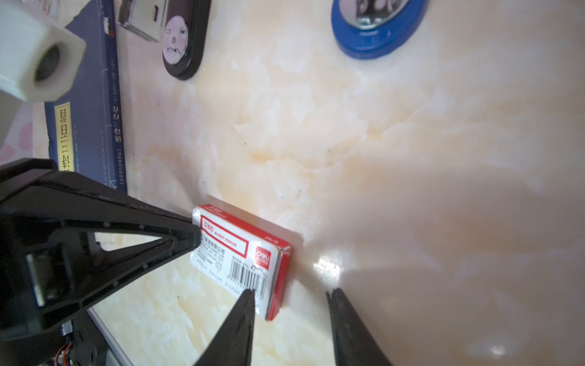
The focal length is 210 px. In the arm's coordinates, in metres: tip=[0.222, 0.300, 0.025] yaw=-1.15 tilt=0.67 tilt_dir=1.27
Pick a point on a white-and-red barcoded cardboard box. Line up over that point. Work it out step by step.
White-and-red barcoded cardboard box: at (242, 257)
Going straight down, the gripper lands at: (304, 283)
Offset right in the picture ≈ -0.033 m
Offset up in the picture ≈ 0.010 m
Picture right, in the arm's axes = (cos(yaw), sin(yaw)) = (cos(-1.15), sin(-1.15)) = (0.408, -0.913)
Picture up, in the arm's axes = (-sin(yaw), cos(yaw)) = (0.913, 0.408)
Move = offset right × picture right + offset up × picture up = -0.033 × (0.408, -0.913) + 0.010 × (0.913, 0.408) = (-0.004, 0.034) m
Goal = tip + move = (0.222, 0.300) + (-0.004, 0.034) = (0.218, 0.334) m
Length of the move = √((-0.004)² + 0.034²) = 0.034 m
Lined up before moving (within 0.02 m)? 0.034 ≥ 0.02, so no
